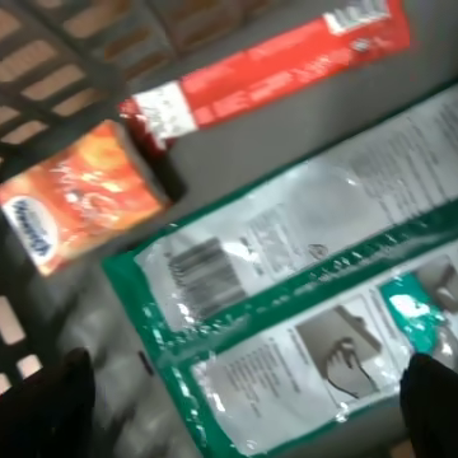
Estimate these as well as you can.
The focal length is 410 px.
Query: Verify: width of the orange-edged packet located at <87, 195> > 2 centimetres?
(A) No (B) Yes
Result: B
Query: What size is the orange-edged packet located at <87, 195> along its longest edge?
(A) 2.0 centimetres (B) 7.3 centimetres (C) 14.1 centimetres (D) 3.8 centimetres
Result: B
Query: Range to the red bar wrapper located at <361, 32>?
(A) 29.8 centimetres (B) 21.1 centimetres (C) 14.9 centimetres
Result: B
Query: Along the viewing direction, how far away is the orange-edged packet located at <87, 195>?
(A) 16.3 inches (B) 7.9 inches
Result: B
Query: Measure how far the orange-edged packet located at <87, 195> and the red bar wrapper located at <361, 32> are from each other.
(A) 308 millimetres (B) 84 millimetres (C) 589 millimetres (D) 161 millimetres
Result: D
